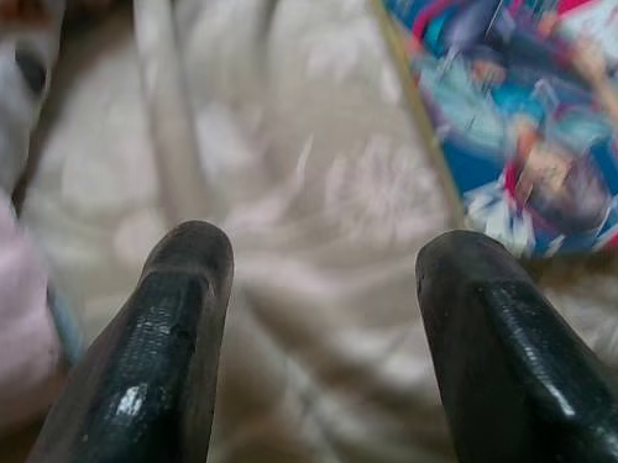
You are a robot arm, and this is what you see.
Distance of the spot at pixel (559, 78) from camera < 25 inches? yes
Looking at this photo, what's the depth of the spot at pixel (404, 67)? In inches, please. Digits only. 10.7
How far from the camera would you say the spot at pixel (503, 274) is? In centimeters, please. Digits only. 7.8
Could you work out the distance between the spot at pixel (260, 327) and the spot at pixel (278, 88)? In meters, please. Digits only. 0.133
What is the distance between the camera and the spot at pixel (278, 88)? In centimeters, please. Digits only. 26.8
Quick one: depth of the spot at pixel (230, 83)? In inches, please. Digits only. 10.4
